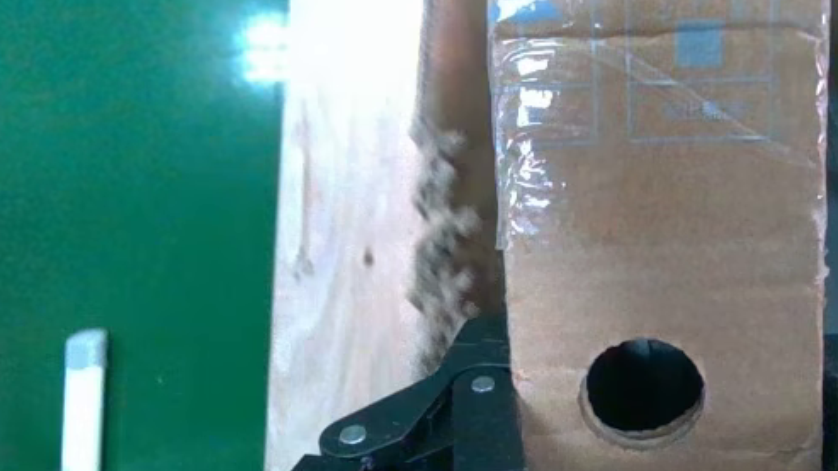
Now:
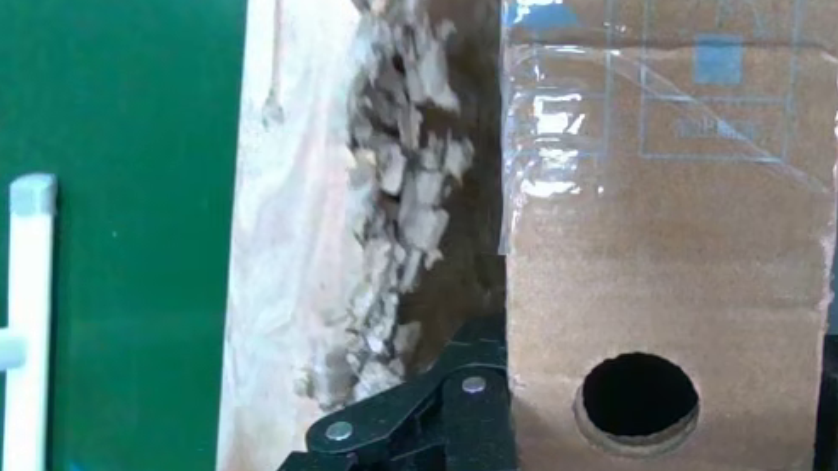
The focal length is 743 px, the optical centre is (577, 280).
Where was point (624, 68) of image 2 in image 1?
moved
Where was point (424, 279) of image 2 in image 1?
hidden
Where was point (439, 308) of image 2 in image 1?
hidden
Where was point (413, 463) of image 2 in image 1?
on the gripper
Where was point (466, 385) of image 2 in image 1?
on the gripper
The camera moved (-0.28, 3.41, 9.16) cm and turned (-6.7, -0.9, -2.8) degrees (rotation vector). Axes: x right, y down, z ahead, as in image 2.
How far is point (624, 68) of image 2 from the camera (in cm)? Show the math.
In image 1: it moved, so can't triangulate
Estimated depth ≈ 11.2 cm
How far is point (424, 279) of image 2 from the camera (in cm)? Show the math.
In image 1: hidden, so can't triangulate
Estimated depth ≈ 18.9 cm
